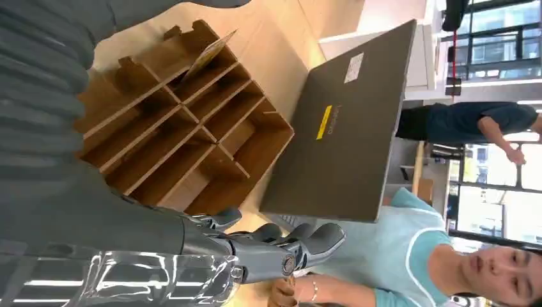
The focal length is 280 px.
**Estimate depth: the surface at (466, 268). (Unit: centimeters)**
Depth: 74.2 cm.

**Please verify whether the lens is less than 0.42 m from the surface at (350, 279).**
No

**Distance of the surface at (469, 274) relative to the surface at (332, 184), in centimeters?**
It comes to 61.3 cm.

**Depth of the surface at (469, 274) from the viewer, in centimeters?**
I'd estimate 73.3 cm.

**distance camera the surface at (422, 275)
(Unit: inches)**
Around 31.7 in.

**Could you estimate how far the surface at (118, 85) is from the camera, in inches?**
11.8 in or so.

